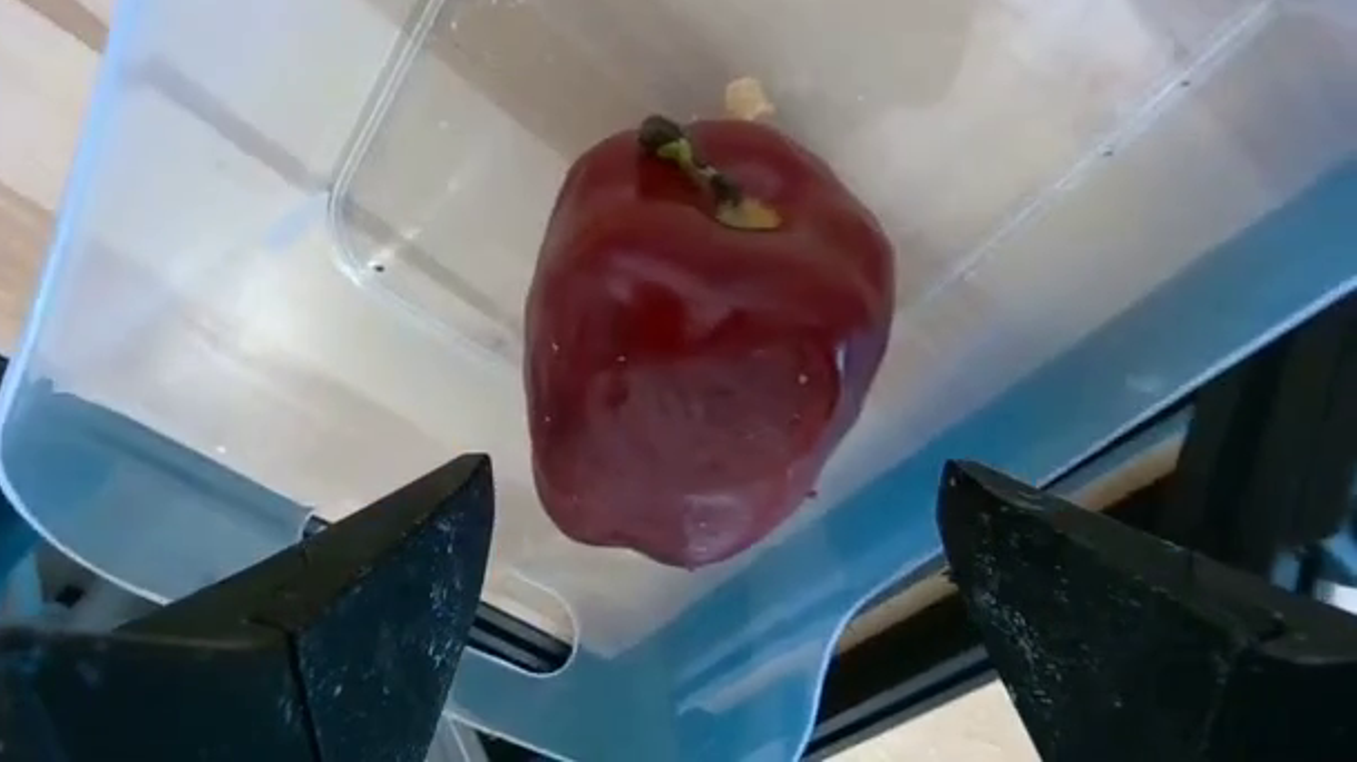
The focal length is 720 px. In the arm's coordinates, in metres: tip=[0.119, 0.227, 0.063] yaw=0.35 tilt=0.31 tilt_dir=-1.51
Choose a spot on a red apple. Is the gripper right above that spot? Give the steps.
Red apple: pixel (709, 339)
Where the gripper would land: (725, 451)
Gap right in the image ≈ -0.003 m
Gap up in the image ≈ 0.021 m
Image right, in the arm's axes = (cos(yaw), sin(yaw)) = (cos(0.35), sin(0.35)) = (0.939, 0.343)
Image up, in the arm's axes = (-sin(yaw), cos(yaw)) = (-0.343, 0.939)
Move = gap right * image right + gap up * image up = -0.003 * (0.939, 0.343) + 0.021 * (-0.343, 0.939) = (-0.010, 0.019) m
New position = tip + move = (0.119, 0.227) + (-0.010, 0.019) = (0.109, 0.246) m
Distance to move = sqrt((-0.010)^2 + 0.019^2) = 0.021 m
Lined up (within 0.02 m)? 0.021 >= 0.02, so no
